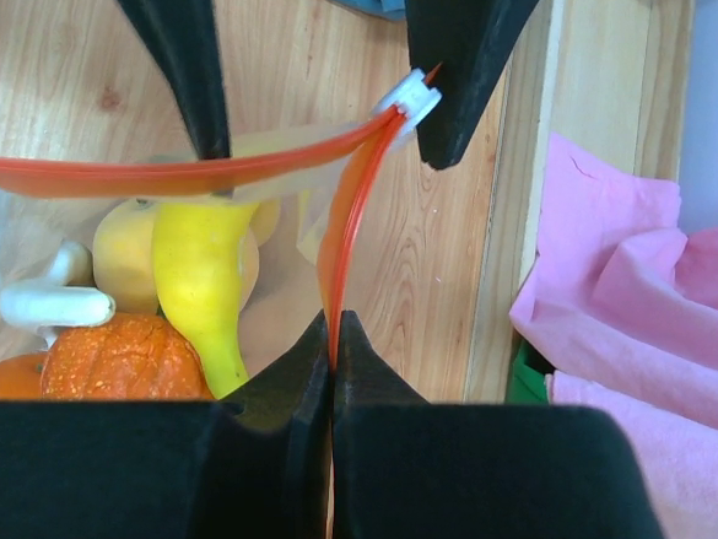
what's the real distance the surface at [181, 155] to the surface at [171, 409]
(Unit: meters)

0.339

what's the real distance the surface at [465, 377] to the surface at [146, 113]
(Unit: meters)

0.356

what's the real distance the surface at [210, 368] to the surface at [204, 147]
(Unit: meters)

0.110

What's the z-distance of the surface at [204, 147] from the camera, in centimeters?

9.6

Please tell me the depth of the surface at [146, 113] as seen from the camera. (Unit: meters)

0.330

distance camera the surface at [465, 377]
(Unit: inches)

18.2

